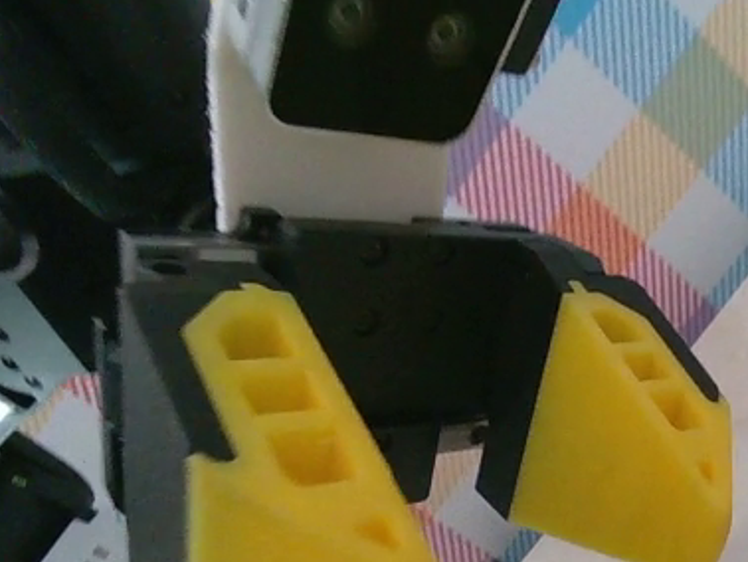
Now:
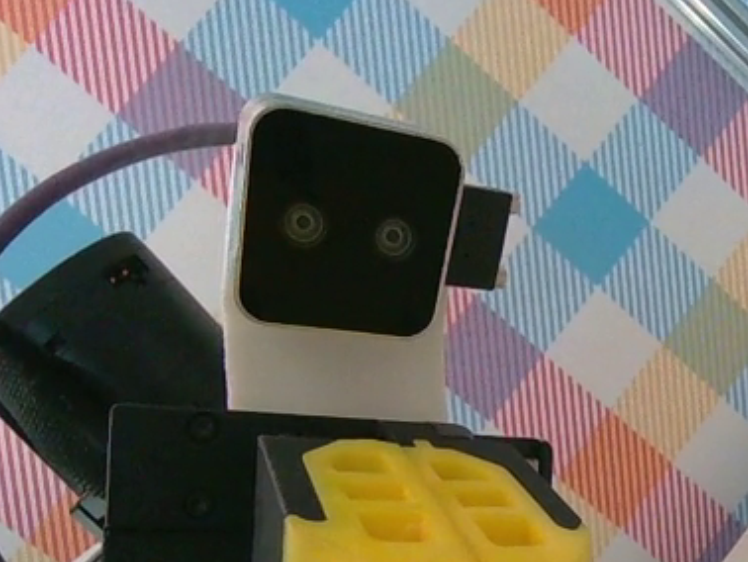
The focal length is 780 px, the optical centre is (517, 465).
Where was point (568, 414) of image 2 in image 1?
[536, 188]
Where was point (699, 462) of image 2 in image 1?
[674, 241]
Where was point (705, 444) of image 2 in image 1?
[681, 222]
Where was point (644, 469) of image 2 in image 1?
[616, 250]
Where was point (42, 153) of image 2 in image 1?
out of view
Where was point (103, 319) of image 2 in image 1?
moved
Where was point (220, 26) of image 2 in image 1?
out of view
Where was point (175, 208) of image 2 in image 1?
out of view
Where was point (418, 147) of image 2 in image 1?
moved
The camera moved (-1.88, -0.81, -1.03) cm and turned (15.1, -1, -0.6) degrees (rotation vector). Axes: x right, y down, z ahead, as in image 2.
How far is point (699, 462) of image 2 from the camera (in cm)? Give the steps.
Same point in image 1: (674, 241)
Lens distortion: small
Corrected for the turn = (674, 241) rotated by (-15.1, 1, 0.6) degrees = (683, 454)
Parallax in x = 683 - 699 = -16 px
Pixels from centre = 683 - 517 = 166 px
Depth = (focal length * move right - pixels from centre * move ahead) / parallax = (780 * (-1.88) - 166 * (-1.03)) / (-16) = (-1466.4 - (-170.98)) / (-16) = -1295.42 / (-16) = 81.0 cm
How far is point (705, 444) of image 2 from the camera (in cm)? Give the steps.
Same point in image 1: (681, 222)
Lens distortion: small
Corrected for the turn = (681, 222) rotated by (-15.1, 1, 0.6) degrees = (689, 436)
Parallax in x = 689 - 705 = -16 px
Pixels from centre = 689 - 517 = 172 px
Depth = (focal length * move right - pixels from centre * move ahead) / parallax = (780 * (-1.88) - 172 * (-1.03)) / (-16) = (-1466.4 - (-177.16)) / (-16) = -1289.24 / (-16) = 80.6 cm
